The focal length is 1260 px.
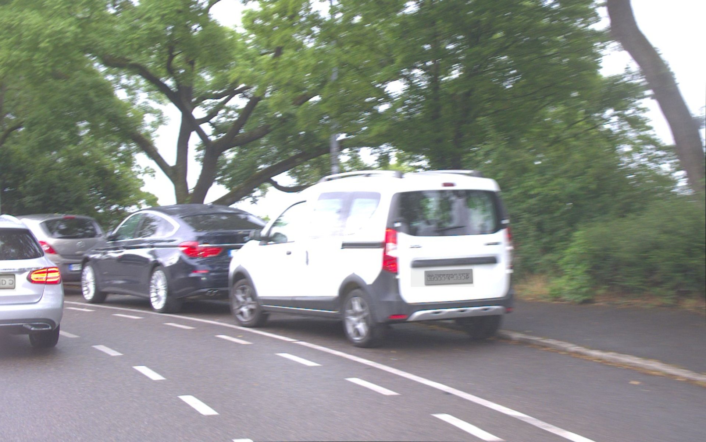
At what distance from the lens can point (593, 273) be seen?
1592 cm

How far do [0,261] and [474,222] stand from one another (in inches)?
187

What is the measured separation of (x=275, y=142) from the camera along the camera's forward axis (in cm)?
3492

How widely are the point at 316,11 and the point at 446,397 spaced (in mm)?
11903

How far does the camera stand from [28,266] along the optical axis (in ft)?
40.6

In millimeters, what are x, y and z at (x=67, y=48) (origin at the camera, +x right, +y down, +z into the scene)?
(-5012, -2959, 22311)

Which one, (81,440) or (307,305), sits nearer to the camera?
(81,440)

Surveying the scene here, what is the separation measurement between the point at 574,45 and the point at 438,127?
3.62m

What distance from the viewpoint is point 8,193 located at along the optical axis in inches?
1110

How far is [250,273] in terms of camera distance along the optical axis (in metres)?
15.4

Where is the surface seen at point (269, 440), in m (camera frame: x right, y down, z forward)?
(-0.54, 1.47, 8.37)

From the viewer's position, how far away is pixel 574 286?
53.8ft

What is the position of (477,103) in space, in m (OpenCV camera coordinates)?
(2.07, -1.83, 20.64)

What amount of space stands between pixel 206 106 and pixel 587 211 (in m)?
16.4

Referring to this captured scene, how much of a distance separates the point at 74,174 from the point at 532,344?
21854 millimetres

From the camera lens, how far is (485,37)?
2077 centimetres

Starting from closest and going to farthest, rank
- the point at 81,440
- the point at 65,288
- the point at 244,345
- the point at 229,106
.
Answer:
the point at 81,440, the point at 65,288, the point at 244,345, the point at 229,106

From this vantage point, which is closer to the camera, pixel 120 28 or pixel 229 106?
pixel 120 28

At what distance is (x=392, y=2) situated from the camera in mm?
22860

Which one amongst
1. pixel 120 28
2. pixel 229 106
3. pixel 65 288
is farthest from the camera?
pixel 229 106

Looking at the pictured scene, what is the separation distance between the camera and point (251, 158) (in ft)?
105

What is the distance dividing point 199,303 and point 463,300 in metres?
6.31

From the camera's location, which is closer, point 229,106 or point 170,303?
point 170,303
